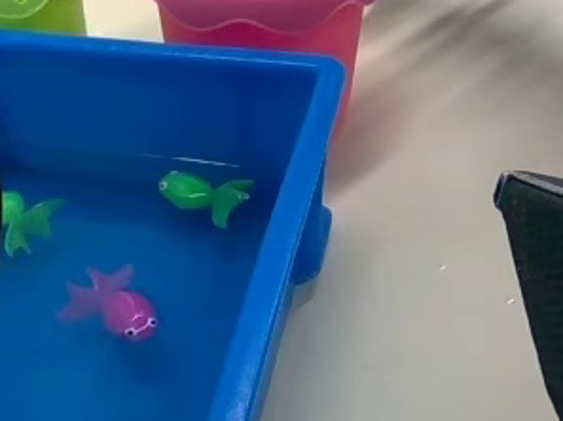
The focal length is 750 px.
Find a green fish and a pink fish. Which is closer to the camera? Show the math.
Green fish: pixel (186, 190), depth ~ 31.7 cm
Pink fish: pixel (127, 313), depth ~ 27.5 cm
Depths: 27.5 < 31.7
Answer: pink fish
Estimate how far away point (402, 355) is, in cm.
27.1
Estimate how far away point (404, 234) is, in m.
0.319
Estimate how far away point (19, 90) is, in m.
0.328
